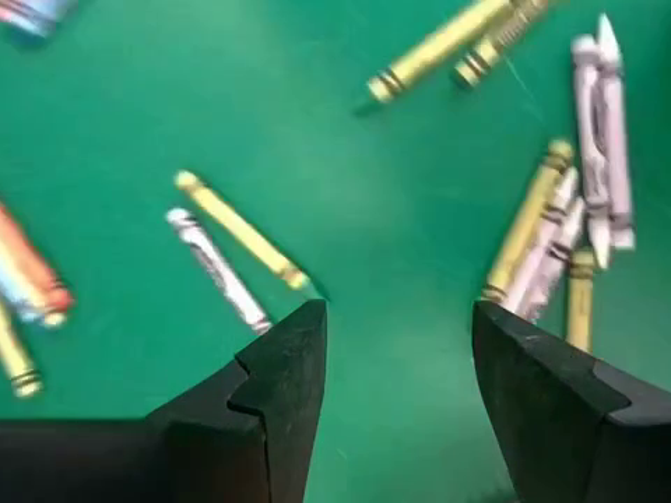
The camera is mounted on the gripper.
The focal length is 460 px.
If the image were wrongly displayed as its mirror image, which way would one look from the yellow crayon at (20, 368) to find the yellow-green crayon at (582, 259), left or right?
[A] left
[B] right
[A] left
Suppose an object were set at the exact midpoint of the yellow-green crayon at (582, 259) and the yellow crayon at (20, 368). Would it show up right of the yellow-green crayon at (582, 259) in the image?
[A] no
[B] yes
[A] no
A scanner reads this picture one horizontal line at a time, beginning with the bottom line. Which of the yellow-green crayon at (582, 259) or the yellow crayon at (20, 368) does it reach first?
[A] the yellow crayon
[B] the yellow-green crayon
[A] the yellow crayon
